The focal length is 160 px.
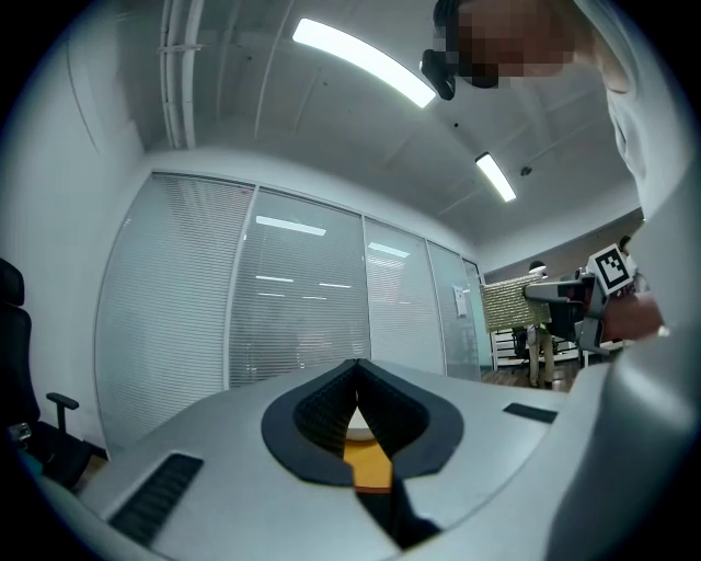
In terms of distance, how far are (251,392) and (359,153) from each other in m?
2.82

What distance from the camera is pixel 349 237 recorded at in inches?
62.56

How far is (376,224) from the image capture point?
1846 millimetres

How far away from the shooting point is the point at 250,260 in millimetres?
1080

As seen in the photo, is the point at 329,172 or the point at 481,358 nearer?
the point at 329,172

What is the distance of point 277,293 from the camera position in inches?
44.22

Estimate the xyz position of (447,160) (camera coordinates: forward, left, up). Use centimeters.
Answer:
(216.0, -152.3, 193.1)

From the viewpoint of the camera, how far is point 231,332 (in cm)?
90.1

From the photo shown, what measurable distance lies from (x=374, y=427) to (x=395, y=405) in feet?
0.11

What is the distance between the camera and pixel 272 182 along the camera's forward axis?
1.31 metres

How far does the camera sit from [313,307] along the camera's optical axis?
1.23 m

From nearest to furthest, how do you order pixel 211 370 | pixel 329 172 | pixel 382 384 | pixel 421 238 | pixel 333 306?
1. pixel 382 384
2. pixel 211 370
3. pixel 333 306
4. pixel 329 172
5. pixel 421 238

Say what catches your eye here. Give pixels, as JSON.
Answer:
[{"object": "table", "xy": [367, 466]}]

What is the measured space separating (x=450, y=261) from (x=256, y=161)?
2995 millimetres

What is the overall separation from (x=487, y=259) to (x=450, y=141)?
2.75 metres

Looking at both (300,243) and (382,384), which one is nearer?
(382,384)

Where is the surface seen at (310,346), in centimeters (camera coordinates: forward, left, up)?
(113.1, 31.9, -50.1)

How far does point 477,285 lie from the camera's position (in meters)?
2.93
